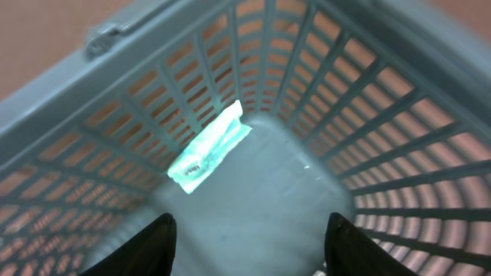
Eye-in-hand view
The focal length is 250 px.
Along the gripper's own up/down axis, how far is the basket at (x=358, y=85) from the gripper's pointing line? I need it in cm. No need to be exact. Say it as you would aloud.
up two centimetres
Side offset from my fingertips to the basket? I need it in cm. No need to be exact. Say it as you would aloud.
right ten centimetres
What's the forward offset of the basket from the fingertips along the tool axis? I need it in cm. No need to be exact. Say it as you would aloud.
fourteen centimetres
